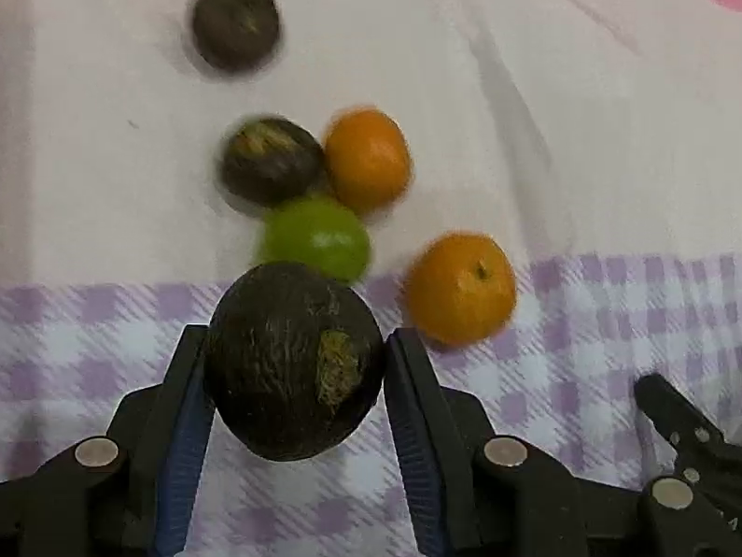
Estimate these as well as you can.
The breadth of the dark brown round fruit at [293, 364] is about 4 centimetres.
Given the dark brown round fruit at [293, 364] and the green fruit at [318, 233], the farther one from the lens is the green fruit.
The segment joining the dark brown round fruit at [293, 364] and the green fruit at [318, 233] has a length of 8 centimetres.
